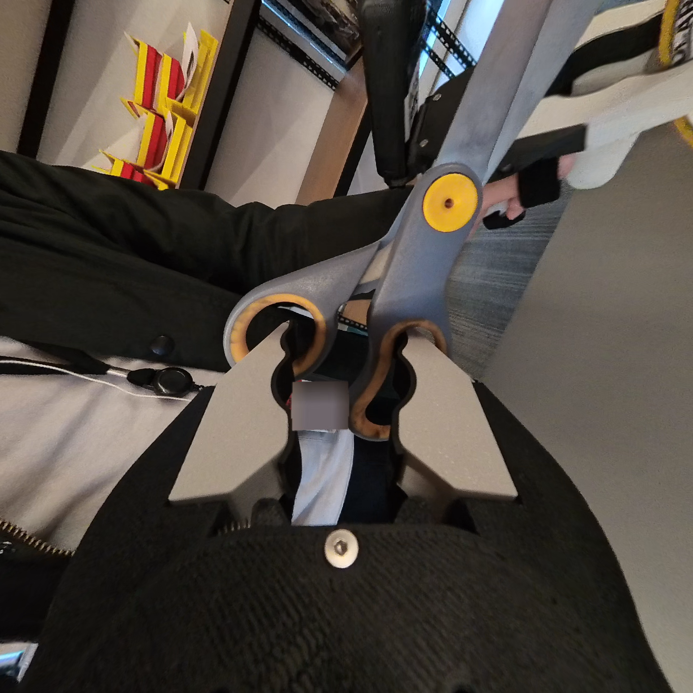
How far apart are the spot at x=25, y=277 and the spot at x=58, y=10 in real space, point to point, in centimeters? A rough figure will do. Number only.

178

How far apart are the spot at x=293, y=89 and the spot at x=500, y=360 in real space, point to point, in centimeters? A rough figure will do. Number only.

193

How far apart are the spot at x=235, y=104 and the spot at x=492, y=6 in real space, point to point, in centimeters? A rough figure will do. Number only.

151

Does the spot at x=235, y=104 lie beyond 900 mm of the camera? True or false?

True.

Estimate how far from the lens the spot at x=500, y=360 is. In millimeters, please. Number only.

329

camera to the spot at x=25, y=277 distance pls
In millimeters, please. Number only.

229

